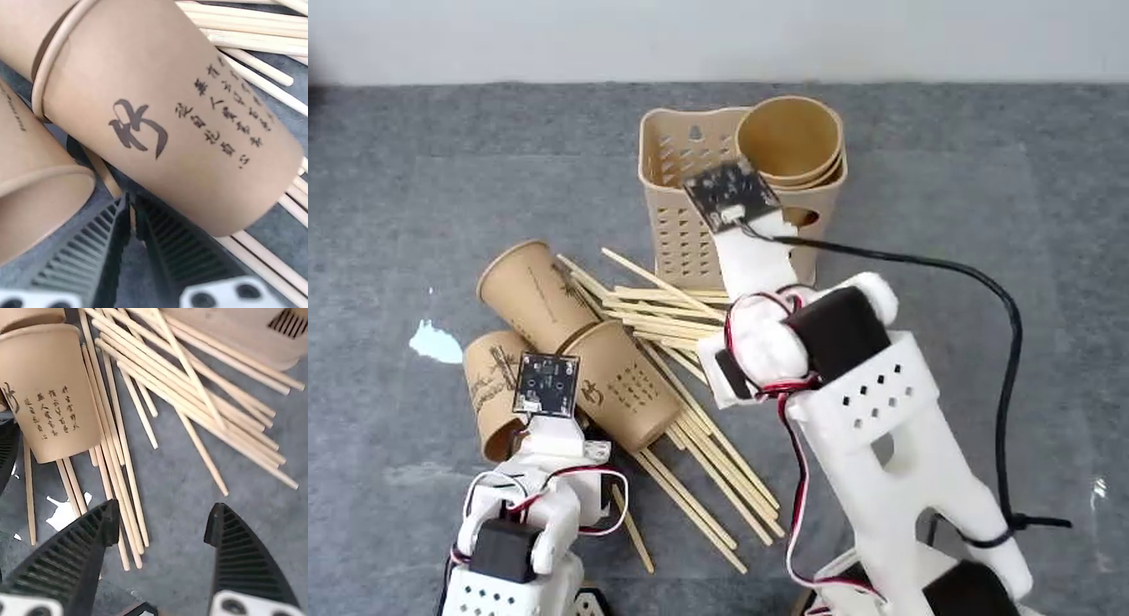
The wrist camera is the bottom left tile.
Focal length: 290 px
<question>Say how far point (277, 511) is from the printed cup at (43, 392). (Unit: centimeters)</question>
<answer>22.4 cm</answer>
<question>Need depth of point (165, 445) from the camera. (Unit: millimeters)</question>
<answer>267 mm</answer>
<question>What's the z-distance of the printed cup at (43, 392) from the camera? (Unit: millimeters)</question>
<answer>198 mm</answer>
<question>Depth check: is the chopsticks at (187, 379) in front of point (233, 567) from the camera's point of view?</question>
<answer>no</answer>
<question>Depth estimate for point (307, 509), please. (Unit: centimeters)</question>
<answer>27.5 cm</answer>
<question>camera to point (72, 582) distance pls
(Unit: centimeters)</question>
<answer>8.4 cm</answer>
